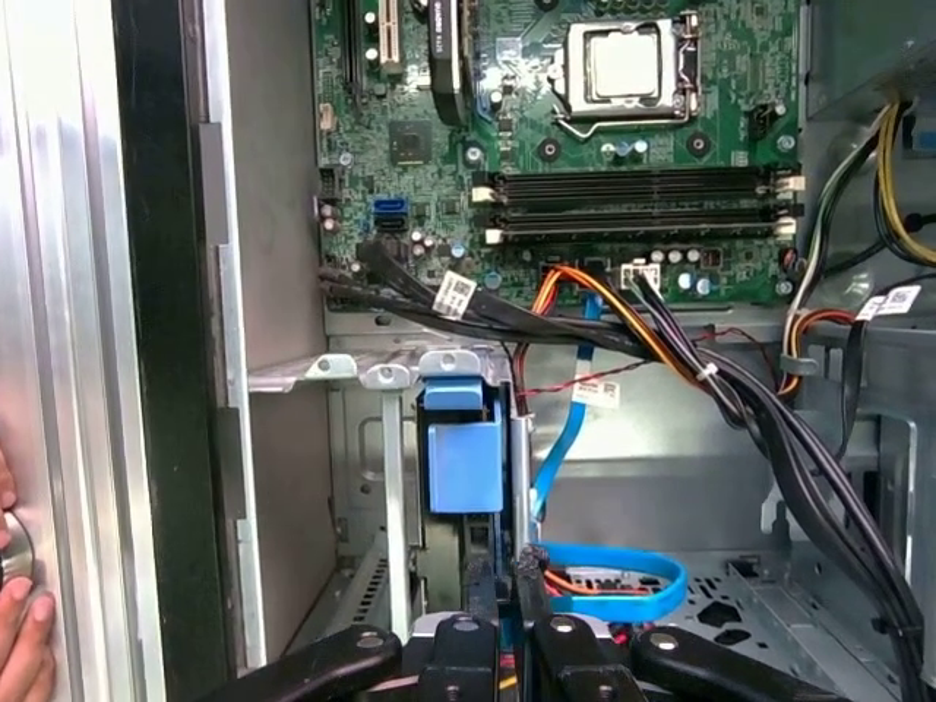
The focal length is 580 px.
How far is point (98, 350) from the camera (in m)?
0.334
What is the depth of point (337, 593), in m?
0.286
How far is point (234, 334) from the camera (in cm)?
15.7
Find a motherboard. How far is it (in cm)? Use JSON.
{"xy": [505, 139], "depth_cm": 29.4}
